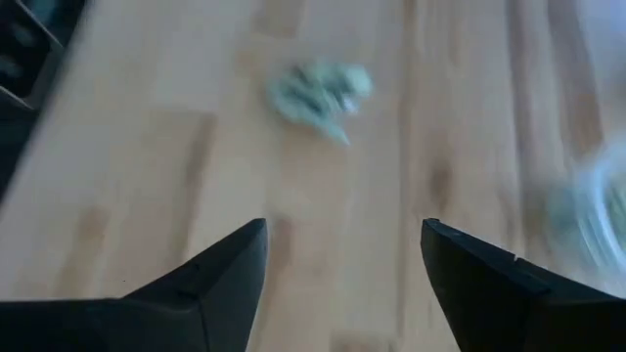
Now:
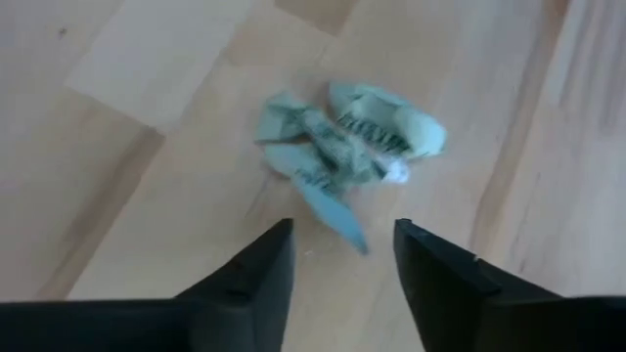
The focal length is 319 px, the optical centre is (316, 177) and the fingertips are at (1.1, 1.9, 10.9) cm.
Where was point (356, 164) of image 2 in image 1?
[328, 103]
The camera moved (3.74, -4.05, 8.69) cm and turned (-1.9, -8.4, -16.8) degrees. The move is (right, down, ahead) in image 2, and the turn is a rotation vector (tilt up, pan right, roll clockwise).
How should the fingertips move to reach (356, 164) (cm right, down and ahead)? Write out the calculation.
In image 1: (328, 103)
Lens distortion: small
With the camera's turn undone = (328, 103) rotated by (1.9, 8.4, 16.8) degrees = (398, 104)
Disparity in y = 104 - 164 = -60 px
Pixels from centre = 104 - 177 = -73 px
Depth = (focal length * move down - pixels from centre * move ahead) / disparity = (319 * (-4.05) - (-73) * 8.69) / (-60) = (-1291.95 - (-634.37)) / (-60) = -657.58 / (-60) = 11.0 cm
Right of the camera = (x - centre x) * depth / focal length = (356 - 316) * 11.0 / 319 = 1.4 cm
Down from the camera = (y - centre y) * depth / focal length = (164 - 177) * 11.0 / 319 = -0.4 cm
Offset = (right, down, depth) - fingertips = (1.4, -0.4, 11.0) - (1.1, 1.9, 10.9) = (0.3, -2.3, 0.1) cm
Would the fingertips close on that exact spot? no
